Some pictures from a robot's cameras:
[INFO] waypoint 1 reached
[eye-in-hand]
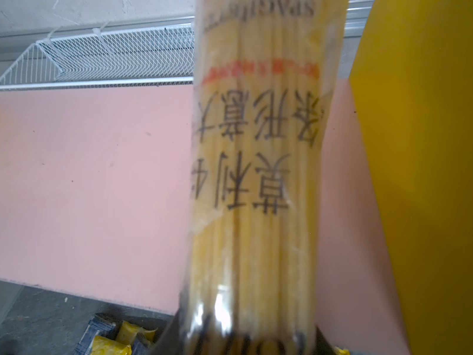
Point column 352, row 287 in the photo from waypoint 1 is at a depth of 3.9 in.
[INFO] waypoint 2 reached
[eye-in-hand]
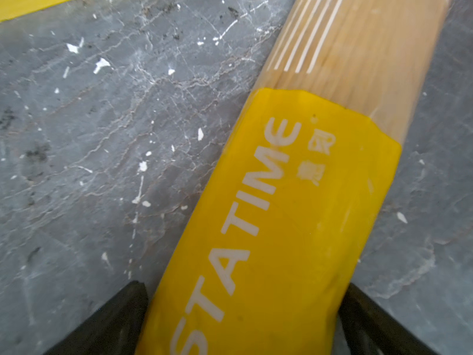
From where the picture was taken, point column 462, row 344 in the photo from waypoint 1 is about 2.4 in away.
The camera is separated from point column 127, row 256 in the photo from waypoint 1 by 5.0 in.
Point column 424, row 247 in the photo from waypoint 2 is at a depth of 3.9 in.
